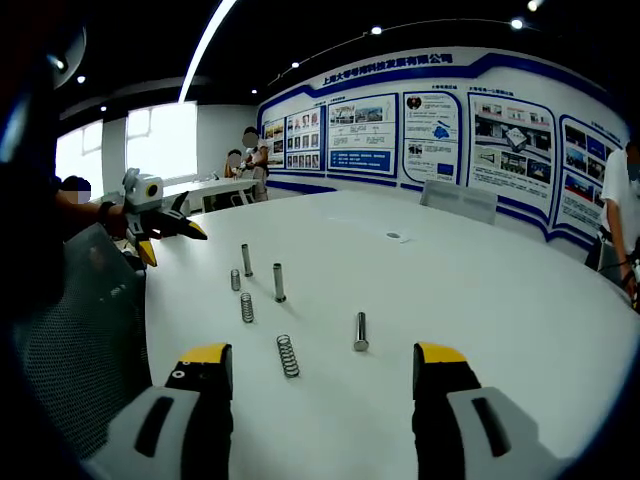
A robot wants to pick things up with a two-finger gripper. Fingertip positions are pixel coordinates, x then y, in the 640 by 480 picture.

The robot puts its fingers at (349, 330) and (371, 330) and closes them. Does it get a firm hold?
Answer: Yes

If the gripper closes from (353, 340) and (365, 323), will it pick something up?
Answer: No

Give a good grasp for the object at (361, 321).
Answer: [[345, 331], [373, 331]]

